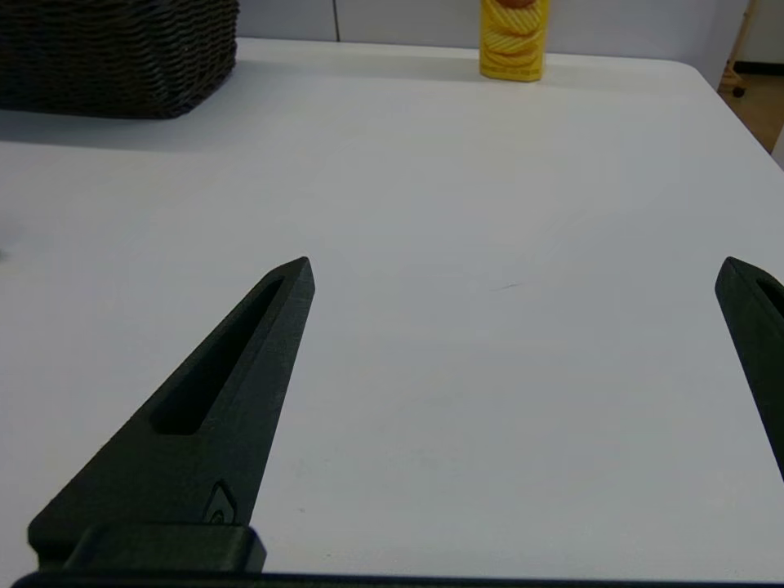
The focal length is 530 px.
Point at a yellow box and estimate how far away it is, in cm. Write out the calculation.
Pixel: (515, 39)
Opposite edges: (479, 41), (545, 41)
Size in the image = 545 − 479 = 66 px
True size ≈ 6.7 cm
Depth = focal length × true size / size in the image = 530 × 6.7 / 66 = 53.8 cm
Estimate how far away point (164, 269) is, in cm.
30.2
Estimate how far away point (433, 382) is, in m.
0.248
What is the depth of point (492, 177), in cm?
39.6
